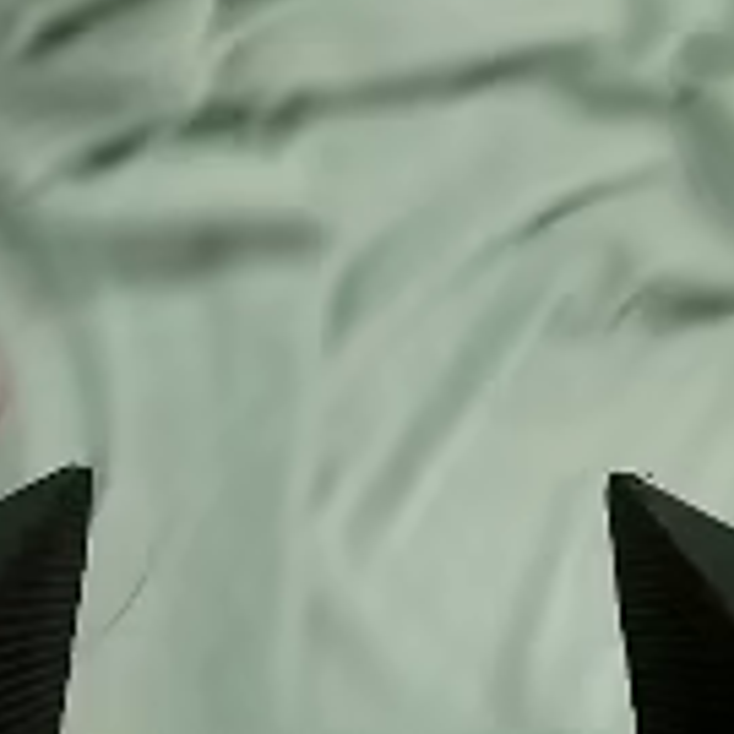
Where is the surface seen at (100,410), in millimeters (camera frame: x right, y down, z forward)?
(-71, 12, 349)

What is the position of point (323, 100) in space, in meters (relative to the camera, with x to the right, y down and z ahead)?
(-0.013, -0.078, 0.381)

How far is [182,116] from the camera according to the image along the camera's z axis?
0.357m

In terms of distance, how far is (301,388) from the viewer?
1.256ft

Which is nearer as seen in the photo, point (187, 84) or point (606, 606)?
point (187, 84)

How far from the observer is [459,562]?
0.422 metres

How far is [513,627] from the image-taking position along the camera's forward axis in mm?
437

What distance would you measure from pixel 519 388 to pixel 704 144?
11.9 cm

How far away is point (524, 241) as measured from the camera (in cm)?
42.4

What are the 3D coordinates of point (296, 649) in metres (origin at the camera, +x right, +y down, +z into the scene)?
(-0.021, 0.084, 0.391)

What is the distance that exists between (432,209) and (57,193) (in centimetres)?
12.0

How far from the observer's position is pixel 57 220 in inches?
13.36

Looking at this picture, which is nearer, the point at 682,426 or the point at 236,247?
the point at 236,247

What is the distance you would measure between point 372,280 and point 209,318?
55mm

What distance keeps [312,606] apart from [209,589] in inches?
1.40

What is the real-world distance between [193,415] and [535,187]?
140 mm

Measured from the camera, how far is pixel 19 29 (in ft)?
1.089

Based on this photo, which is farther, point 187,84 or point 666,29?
point 666,29

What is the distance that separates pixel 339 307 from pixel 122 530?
9.1cm

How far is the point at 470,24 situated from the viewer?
16.09 inches

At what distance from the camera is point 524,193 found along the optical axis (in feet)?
1.389
